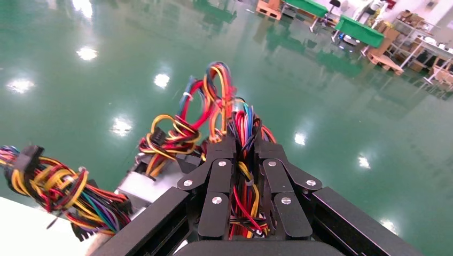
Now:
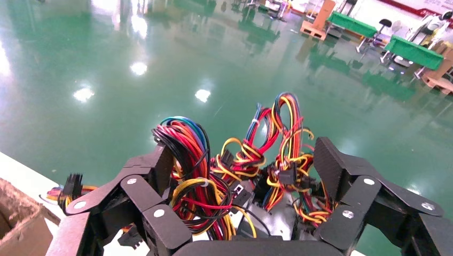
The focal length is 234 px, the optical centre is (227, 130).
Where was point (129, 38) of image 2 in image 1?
[70, 18]
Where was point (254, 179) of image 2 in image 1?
[193, 156]
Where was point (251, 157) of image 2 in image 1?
[184, 133]
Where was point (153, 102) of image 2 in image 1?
[104, 89]
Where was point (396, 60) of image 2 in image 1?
[345, 39]
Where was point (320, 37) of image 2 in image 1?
[276, 17]
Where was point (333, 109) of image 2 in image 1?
[290, 87]
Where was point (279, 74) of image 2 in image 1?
[237, 56]
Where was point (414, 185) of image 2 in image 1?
[362, 153]
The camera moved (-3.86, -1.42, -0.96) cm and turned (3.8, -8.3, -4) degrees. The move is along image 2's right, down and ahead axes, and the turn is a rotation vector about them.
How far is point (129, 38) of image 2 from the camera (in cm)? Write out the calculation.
Match in image 1: (70, 18)
Lens distortion: small
Without the rotation = (70, 18) rotated by (-3.8, 8.3, 4) degrees = (125, 36)
Shift in x = 125 - 129 = -4 px, too small to triangulate
Depth by eye ≈ 233.4 cm
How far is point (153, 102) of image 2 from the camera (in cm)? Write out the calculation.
Match in image 1: (104, 89)
Lens distortion: small
Without the rotation = (104, 89) rotated by (-3.8, 8.3, 4) degrees = (148, 100)
Shift in x = 148 - 153 = -5 px, too small to triangulate
Depth by eye ≈ 175.8 cm
